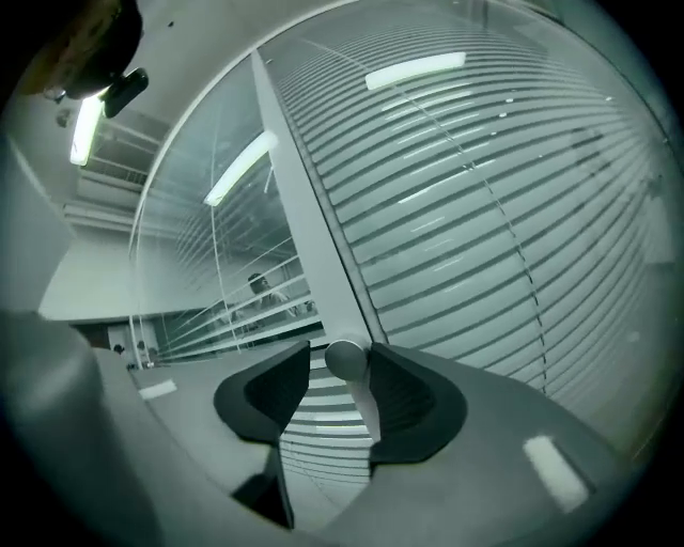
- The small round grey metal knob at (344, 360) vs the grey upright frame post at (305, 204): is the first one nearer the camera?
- yes
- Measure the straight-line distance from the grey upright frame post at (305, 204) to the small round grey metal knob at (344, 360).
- about 13.4 centimetres
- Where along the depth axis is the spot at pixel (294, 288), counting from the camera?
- about 18.1 centimetres
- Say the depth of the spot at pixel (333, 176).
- about 15.7 centimetres
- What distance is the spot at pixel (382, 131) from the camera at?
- about 14.3 centimetres
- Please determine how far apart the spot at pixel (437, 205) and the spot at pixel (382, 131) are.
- about 10.4 centimetres
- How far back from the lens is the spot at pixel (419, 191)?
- about 13.2 centimetres
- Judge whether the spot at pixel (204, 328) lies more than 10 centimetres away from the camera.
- yes
